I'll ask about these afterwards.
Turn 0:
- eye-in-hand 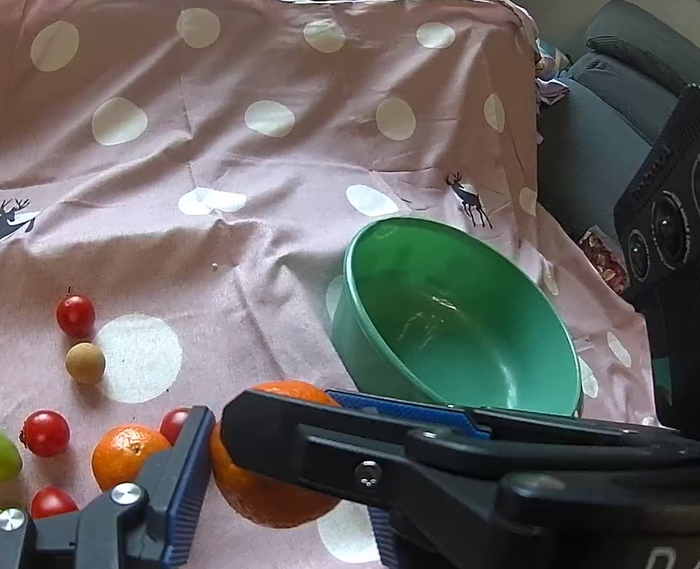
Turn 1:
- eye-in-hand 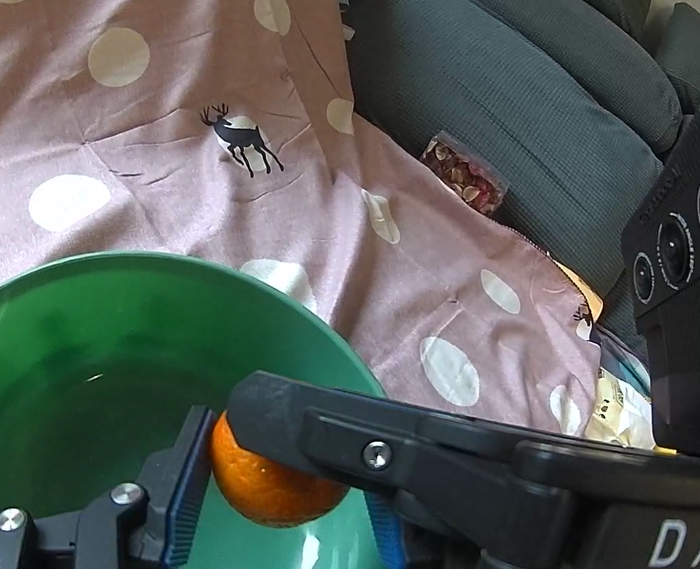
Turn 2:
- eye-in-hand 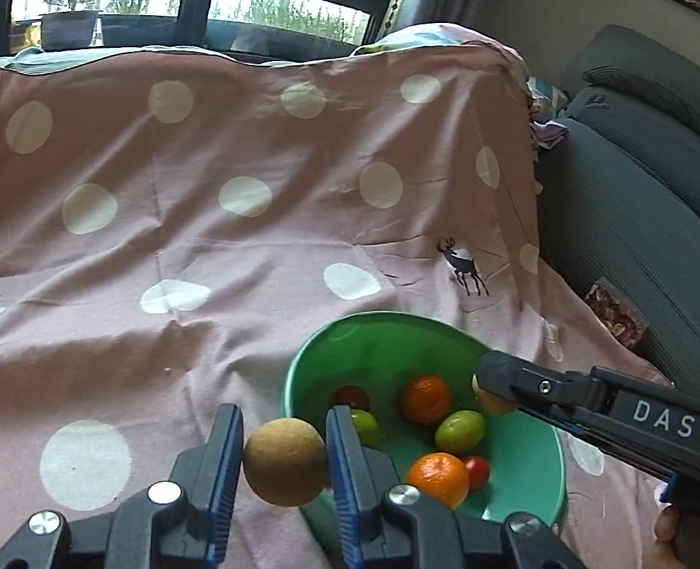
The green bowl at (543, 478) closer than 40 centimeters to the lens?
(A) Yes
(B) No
A
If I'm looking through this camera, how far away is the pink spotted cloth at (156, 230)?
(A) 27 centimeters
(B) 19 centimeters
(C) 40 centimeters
C
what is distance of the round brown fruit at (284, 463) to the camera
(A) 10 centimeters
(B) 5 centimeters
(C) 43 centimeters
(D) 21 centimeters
A
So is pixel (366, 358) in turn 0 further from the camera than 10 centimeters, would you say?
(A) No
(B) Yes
B
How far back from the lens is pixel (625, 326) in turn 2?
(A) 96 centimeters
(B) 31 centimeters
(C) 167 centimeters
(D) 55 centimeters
D
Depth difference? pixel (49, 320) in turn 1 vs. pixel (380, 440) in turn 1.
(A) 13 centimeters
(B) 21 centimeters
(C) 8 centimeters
C
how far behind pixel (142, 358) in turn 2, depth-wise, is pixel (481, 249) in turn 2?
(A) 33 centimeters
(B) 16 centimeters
A
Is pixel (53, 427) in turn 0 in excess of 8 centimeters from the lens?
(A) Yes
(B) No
A
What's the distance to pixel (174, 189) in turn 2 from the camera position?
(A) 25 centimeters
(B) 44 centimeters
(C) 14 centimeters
B
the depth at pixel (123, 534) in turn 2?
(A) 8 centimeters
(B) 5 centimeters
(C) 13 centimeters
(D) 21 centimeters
B
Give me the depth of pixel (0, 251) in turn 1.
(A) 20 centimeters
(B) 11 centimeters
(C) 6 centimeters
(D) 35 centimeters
A
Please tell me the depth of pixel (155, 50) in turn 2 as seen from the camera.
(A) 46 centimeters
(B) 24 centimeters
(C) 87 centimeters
A
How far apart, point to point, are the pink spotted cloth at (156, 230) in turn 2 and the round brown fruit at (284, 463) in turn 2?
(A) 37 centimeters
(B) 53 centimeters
A
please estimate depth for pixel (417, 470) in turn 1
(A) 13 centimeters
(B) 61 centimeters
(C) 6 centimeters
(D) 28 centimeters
C
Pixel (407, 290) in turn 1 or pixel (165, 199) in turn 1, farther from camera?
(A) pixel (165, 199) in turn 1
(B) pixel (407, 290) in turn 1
B
